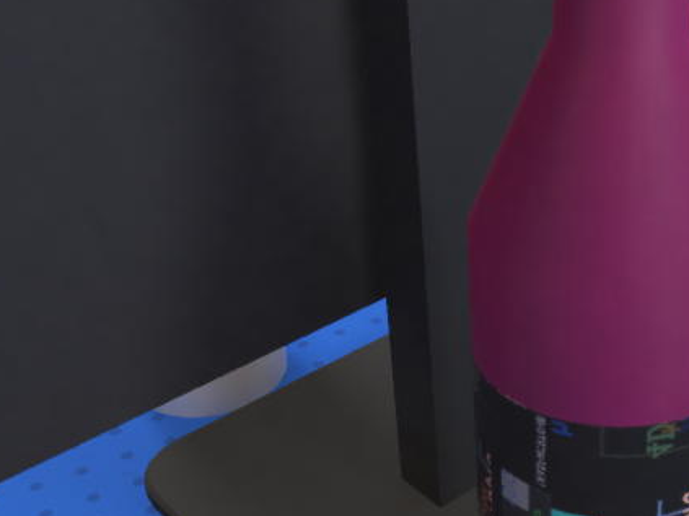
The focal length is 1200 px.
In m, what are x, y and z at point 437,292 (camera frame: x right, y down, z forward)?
(0.033, 0.012, 0.428)

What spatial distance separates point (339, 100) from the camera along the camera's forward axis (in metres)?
0.40

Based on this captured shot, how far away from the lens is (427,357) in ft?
1.44

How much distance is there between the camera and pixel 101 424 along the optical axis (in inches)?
15.48

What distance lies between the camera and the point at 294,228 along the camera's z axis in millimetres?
412

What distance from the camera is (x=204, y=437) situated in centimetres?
53.0

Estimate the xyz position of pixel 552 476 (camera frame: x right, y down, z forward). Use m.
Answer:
(0.054, 0.056, 0.305)

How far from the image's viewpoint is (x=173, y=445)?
20.74 inches

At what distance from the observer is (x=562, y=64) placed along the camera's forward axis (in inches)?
10.78

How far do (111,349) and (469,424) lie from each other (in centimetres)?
15.2

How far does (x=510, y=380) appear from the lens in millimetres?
301
